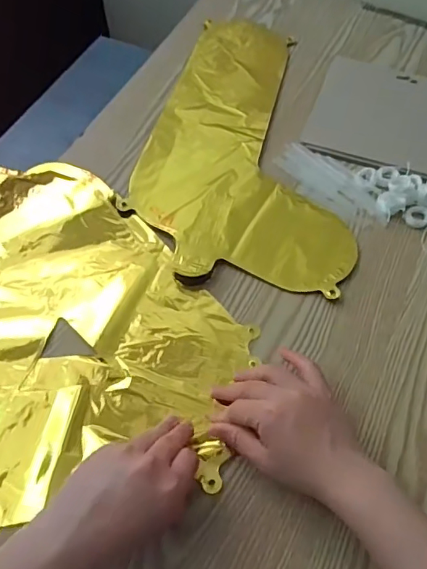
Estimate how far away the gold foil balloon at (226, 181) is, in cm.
56.9
